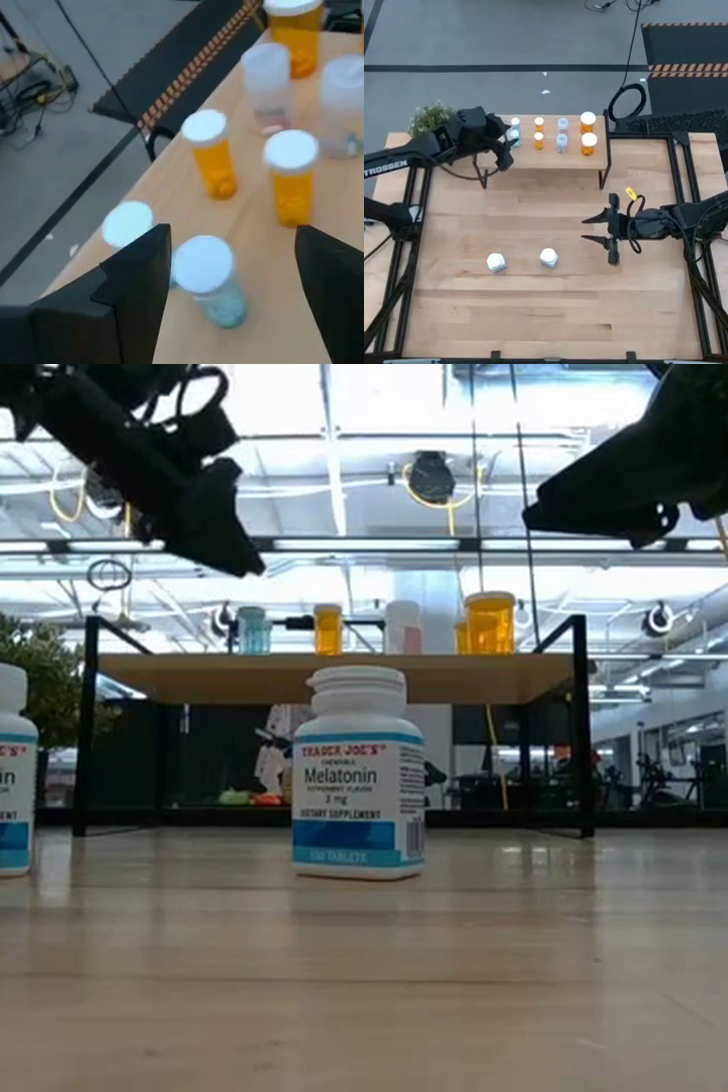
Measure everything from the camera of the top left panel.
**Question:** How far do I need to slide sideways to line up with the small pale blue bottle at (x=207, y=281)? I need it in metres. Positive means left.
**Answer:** 0.008

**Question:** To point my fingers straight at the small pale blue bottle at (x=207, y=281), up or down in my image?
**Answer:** down

